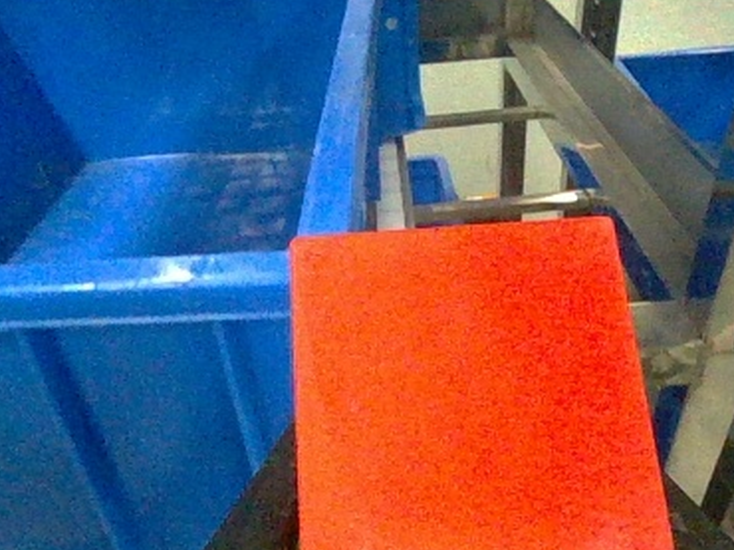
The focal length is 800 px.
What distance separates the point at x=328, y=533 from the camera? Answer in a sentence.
It's 2.7 in away.
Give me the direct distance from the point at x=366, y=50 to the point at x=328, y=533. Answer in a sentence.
I'd say 14.7 in.
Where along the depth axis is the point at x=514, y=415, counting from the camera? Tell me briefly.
Approximately 2.8 in.
